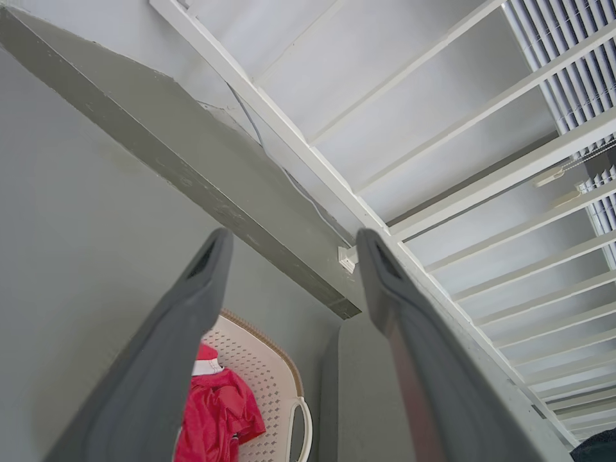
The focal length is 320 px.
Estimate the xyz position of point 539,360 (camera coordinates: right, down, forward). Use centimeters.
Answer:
(97.2, 54.4, 137.2)

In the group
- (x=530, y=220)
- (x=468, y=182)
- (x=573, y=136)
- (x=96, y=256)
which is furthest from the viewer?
(x=468, y=182)

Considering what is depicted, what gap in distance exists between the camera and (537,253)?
1207 millimetres

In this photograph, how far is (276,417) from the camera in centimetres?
52.0

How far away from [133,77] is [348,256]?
0.763m

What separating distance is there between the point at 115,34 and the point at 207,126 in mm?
278

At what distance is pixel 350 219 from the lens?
3.758ft

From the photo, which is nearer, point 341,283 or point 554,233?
point 341,283

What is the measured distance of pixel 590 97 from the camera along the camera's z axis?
2.425 ft

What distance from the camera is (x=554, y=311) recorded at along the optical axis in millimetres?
1240

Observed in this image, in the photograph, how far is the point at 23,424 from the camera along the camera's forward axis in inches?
13.38

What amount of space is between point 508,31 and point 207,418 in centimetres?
108.9

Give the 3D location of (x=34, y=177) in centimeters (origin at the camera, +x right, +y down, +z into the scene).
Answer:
(-44.9, -8.8, 46.9)

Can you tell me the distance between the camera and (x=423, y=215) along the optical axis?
92.3cm

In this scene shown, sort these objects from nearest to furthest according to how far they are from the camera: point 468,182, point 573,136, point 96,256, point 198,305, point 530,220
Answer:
point 198,305 → point 96,256 → point 573,136 → point 530,220 → point 468,182

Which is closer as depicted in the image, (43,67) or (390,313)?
(390,313)

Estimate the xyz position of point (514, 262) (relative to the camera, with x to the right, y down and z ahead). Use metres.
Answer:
(0.785, 0.121, 1.246)

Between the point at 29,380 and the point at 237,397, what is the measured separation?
0.919 feet

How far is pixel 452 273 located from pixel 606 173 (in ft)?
1.904

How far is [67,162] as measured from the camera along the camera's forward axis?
1.722 feet

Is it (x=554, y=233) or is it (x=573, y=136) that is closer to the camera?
(x=573, y=136)

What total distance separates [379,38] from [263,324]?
80.0cm

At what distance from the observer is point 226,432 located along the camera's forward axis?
0.457 meters
